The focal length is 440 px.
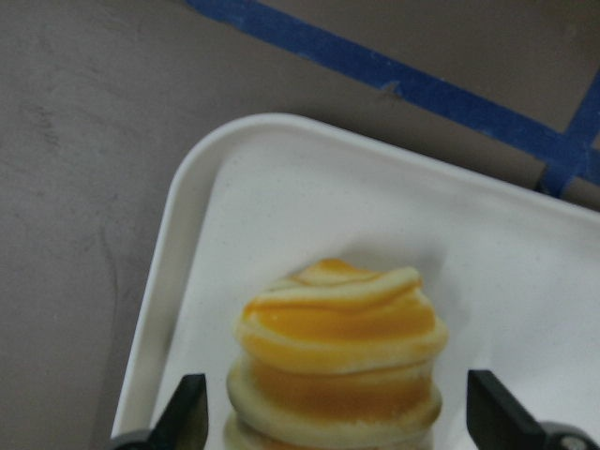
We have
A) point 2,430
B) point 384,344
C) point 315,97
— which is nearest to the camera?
point 384,344

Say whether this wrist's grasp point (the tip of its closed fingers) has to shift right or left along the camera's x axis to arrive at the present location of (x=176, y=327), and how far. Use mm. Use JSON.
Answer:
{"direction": "left", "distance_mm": 57}

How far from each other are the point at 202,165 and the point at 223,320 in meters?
0.06

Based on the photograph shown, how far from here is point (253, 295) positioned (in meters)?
0.15

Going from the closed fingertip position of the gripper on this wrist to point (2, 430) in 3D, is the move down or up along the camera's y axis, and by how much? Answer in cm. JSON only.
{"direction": "down", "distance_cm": 2.5}

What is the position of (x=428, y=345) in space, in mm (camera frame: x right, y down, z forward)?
(36, 33, 122)

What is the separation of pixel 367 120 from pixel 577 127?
66 millimetres

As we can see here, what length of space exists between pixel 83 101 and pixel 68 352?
0.304 ft

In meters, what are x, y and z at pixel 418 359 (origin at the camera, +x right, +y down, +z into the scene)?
(0.032, 0.037, 0.120)

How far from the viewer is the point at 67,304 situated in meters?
0.16

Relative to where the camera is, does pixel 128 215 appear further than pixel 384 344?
Yes

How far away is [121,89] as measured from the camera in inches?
5.53

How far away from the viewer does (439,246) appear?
0.475 feet

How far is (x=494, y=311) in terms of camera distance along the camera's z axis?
149mm

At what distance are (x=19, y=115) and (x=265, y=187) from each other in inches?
3.37

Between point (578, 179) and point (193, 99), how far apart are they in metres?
0.13

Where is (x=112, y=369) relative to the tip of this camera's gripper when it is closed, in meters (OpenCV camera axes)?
(-0.084, -0.003, 0.005)

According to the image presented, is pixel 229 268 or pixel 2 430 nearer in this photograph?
pixel 229 268

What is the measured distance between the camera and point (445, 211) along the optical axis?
0.14 meters

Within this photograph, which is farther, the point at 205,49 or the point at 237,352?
the point at 237,352

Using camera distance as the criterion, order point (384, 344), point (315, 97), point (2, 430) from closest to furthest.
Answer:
point (384, 344), point (315, 97), point (2, 430)

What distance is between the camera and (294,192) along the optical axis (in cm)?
14.3

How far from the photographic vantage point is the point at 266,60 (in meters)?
0.14

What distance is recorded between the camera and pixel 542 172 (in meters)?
0.14

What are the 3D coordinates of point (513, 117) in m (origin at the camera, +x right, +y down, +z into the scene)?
(0.067, -0.034, 0.137)

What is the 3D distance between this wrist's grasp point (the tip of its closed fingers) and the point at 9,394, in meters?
0.13

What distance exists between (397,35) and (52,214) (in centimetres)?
13.0
